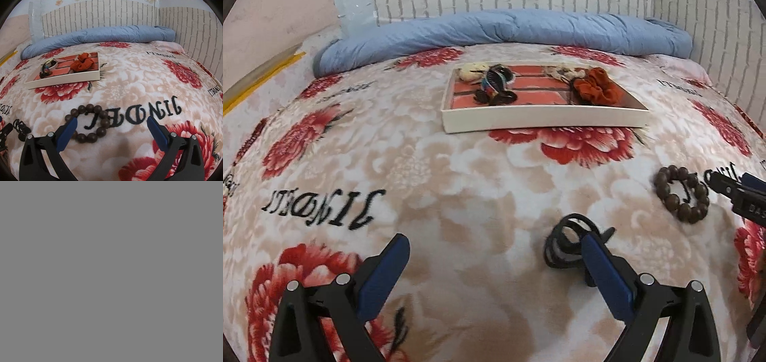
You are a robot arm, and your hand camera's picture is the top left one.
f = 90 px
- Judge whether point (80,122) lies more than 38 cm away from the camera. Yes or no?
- no
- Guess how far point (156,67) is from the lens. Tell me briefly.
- About 33.7 cm from the camera.
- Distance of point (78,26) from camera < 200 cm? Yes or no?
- yes
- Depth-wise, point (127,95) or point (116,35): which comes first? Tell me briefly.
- Point (127,95) is the nearer one.
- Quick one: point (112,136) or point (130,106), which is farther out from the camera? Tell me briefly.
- The farther one is point (130,106).
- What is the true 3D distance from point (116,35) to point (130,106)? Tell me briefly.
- Just about 75.4 cm.
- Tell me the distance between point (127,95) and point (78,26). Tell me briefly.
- Just about 125.2 cm.
